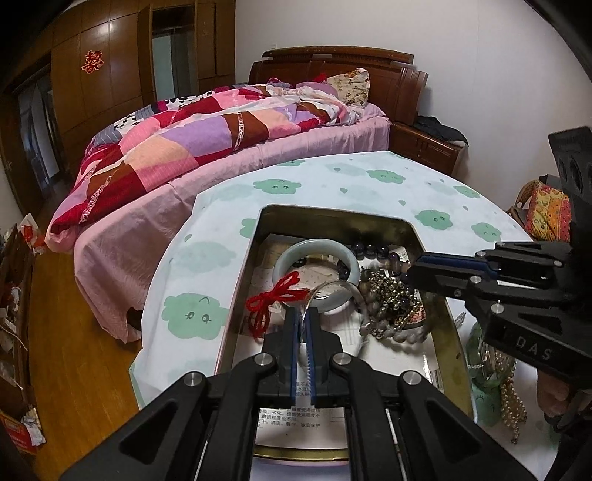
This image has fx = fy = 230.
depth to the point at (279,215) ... 8.5in.
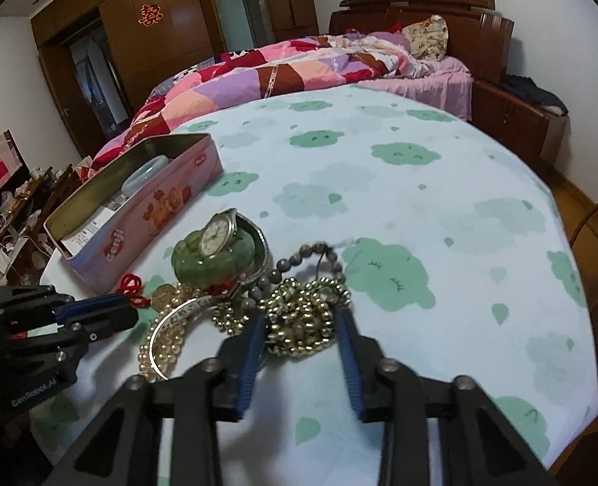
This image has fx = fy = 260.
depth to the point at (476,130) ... 9.8in.
